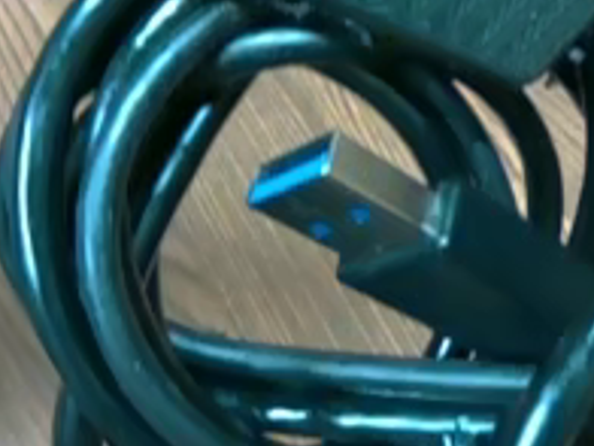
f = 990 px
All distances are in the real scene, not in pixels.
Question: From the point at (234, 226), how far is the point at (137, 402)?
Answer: 40.2 cm

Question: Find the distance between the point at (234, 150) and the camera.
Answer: 52.8 cm

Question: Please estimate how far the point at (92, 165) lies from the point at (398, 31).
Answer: 3.4 cm

